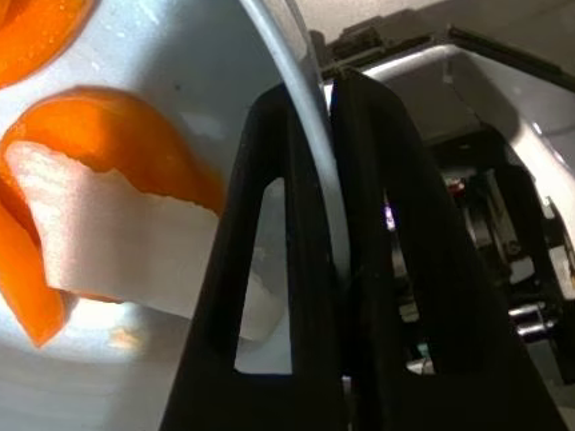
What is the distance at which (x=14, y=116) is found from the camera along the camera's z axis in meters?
0.14

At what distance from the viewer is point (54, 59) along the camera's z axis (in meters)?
0.13

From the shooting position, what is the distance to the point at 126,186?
131mm

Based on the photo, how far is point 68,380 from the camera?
0.506ft

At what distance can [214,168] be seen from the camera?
5.41 inches

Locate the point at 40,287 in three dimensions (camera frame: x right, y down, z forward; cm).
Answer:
(-4.1, 1.2, 14.3)

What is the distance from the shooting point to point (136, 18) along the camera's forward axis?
127mm

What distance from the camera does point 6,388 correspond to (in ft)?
0.50

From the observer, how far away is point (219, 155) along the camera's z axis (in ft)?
0.45

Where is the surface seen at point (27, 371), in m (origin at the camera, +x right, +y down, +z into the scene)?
(-0.047, 0.028, 0.154)

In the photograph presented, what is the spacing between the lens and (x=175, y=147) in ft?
0.44
